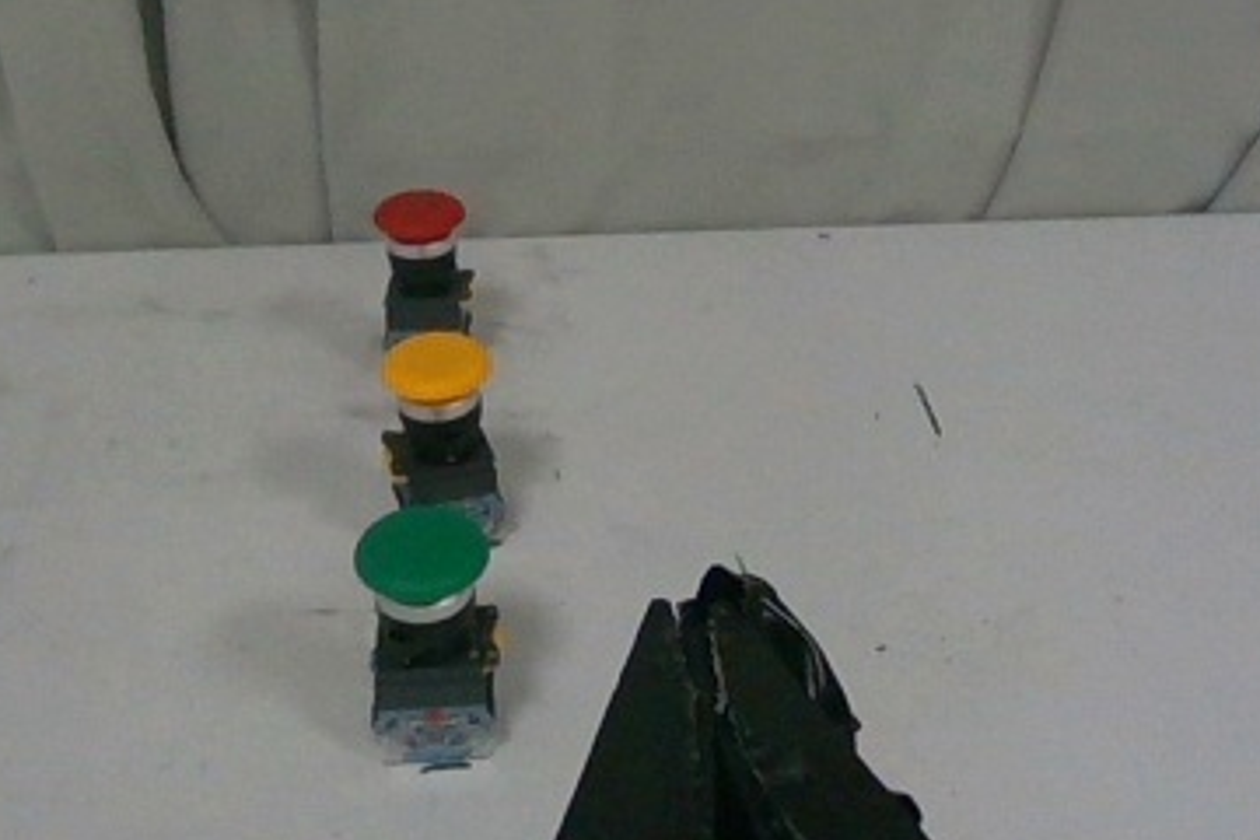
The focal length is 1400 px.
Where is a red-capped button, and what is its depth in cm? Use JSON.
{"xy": [418, 218], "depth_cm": 57.6}
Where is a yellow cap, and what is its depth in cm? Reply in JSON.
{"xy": [432, 369], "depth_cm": 47.3}
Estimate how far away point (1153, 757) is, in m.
0.423
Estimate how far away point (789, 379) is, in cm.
59.8
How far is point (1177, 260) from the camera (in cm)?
67.9
